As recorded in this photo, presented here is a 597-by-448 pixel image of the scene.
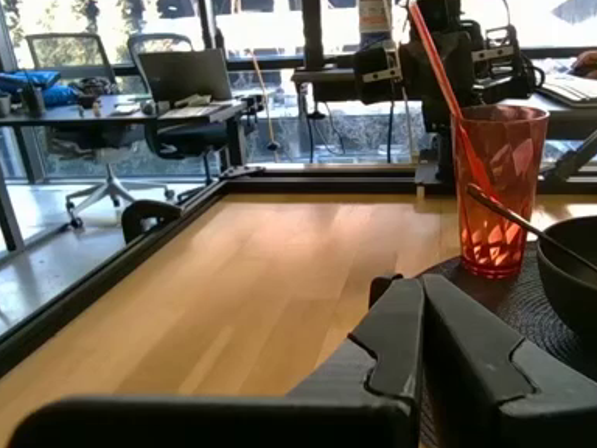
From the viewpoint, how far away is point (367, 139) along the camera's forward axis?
9.461ft

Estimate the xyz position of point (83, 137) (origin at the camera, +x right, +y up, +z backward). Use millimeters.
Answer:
(-974, 398, -2430)

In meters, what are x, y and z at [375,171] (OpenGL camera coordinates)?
(0.125, 0.084, -0.799)

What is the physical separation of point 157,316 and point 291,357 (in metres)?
0.153

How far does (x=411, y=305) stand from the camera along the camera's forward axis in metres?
0.086

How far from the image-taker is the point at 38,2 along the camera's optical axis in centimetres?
309.7

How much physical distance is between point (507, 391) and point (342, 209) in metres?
0.657

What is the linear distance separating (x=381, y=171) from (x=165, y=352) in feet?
1.556

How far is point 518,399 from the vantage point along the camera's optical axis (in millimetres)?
56

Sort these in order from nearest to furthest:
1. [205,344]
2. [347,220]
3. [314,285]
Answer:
[205,344]
[314,285]
[347,220]

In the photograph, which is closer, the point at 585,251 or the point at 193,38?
the point at 585,251

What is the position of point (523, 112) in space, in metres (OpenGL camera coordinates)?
(0.219, 0.109, -0.465)

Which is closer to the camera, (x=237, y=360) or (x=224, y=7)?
(x=237, y=360)

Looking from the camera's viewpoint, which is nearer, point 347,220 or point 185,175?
point 347,220

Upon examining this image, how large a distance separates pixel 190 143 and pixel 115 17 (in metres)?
1.232

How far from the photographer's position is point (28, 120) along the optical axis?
198.4 cm

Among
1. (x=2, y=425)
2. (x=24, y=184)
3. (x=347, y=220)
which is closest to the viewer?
(x=2, y=425)

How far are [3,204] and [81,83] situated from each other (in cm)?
65.3

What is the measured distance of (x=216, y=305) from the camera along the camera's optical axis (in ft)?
1.635

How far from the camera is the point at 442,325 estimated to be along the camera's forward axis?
80 mm

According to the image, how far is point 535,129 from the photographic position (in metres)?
0.427

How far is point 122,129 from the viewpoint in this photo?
2.318 meters

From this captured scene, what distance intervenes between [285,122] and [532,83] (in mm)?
2460
